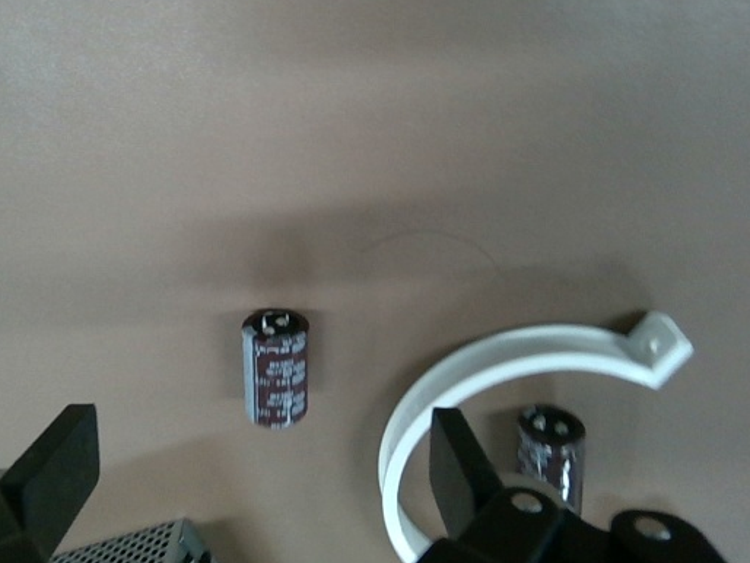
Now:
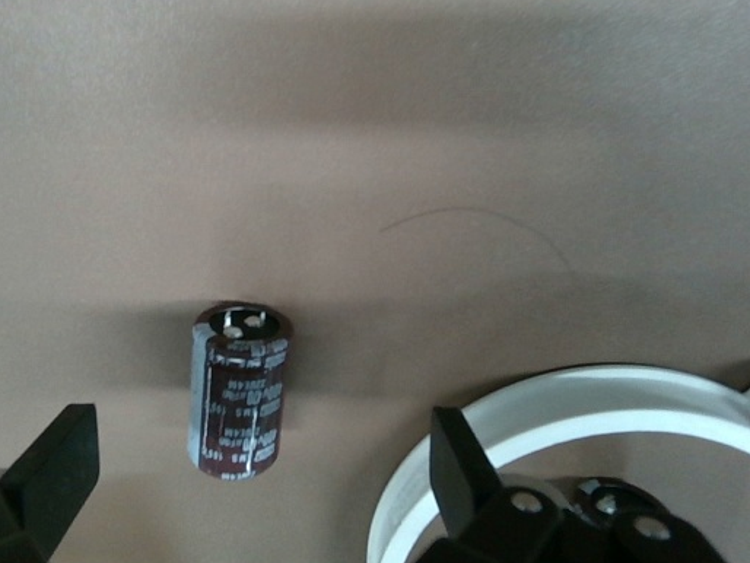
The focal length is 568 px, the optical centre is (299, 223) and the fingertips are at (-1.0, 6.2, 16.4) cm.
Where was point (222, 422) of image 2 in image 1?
[268, 390]
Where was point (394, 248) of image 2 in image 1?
[373, 262]
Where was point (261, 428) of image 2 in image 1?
[294, 391]
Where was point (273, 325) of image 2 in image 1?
[295, 323]
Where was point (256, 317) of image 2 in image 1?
[282, 318]
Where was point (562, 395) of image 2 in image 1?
[502, 349]
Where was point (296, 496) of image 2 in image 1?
[324, 436]
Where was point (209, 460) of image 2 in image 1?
[261, 416]
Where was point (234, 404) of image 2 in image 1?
[274, 378]
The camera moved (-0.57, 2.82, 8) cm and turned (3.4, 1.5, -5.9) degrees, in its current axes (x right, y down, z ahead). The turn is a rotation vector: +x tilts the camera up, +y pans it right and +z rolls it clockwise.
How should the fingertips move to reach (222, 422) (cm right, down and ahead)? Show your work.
Match in image 1: (268, 390)
Lens distortion: small, but the parallax is too slight for a reliable depth
Depth ≈ 16.7 cm
Right of the camera = (x - centre x) * depth / focal length = (222 - 299) * 16.7 / 568 = -2.3 cm
Down from the camera = (y - centre y) * depth / focal length = (422 - 223) * 16.7 / 568 = 5.9 cm
From the fingertips = (right, down, depth) - fingertips = (-2.3, 5.9, 16.7) - (-1.0, 6.2, 16.4) = (-1.3, -0.3, 0.3) cm
Between the fingers? yes
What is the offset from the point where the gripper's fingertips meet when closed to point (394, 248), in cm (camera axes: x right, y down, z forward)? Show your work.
Match in image 1: (373, 262)
Lens distortion: small
With the camera's turn undone = (373, 262) rotated by (-3.4, -1.5, 5.9) degrees = (352, 303)
Shift in y = 303 - 248 = 55 px
Pixels from centre = 303 - 223 = 80 px
Depth = (focal length * move down - pixels from centre * move ahead) / shift = (568 * 2.82 - 80 * 8) / 55 = (1601.76 - 640) / 55 = 961.76 / 55 = 17.5 cm
Right of the camera = (x - centre x) * depth / focal length = (394 - 299) * 17.5 / 568 = 2.9 cm
Down from the camera = (y - centre y) * depth / focal length = (248 - 223) * 17.5 / 568 = 0.8 cm
From the fingertips = (right, down, depth) - fingertips = (2.9, 0.8, 17.5) - (-1.0, 6.2, 16.4) = (3.9, -5.4, 1.1) cm
Between the fingers? no
